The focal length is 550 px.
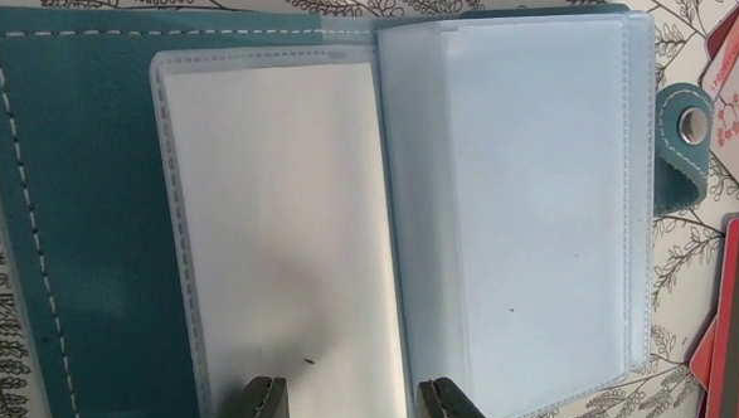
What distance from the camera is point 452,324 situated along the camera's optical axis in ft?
0.41

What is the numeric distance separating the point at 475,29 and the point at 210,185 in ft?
0.21

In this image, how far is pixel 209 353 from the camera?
106 mm

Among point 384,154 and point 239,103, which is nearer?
point 239,103

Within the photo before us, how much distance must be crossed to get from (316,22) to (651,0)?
4.38 inches

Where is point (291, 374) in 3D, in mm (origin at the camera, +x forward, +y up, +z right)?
(116, -35, -17)

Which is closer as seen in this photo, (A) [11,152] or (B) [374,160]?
(A) [11,152]

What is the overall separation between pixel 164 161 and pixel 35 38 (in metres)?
0.03

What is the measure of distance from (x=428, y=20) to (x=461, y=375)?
0.08m

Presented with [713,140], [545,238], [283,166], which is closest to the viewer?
[283,166]

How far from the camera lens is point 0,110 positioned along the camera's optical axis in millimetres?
87

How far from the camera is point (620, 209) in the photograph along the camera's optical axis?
0.14 m

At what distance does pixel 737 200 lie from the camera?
0.662ft

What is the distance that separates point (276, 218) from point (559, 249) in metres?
0.07

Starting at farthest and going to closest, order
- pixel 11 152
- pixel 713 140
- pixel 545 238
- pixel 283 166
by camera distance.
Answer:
pixel 713 140 > pixel 545 238 > pixel 283 166 > pixel 11 152

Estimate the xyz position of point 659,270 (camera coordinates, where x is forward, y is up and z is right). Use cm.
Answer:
(18.4, -2.0, 9.5)

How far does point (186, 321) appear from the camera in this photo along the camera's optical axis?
0.10 metres

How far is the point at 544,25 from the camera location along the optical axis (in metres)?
0.12

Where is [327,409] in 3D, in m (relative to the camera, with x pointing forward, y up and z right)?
(0.123, -0.046, -0.010)

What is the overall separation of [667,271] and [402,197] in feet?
0.37

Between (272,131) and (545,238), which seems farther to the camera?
(545,238)

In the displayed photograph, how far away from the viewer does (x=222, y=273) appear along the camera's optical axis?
10.5cm

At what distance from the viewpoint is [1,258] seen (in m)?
0.09
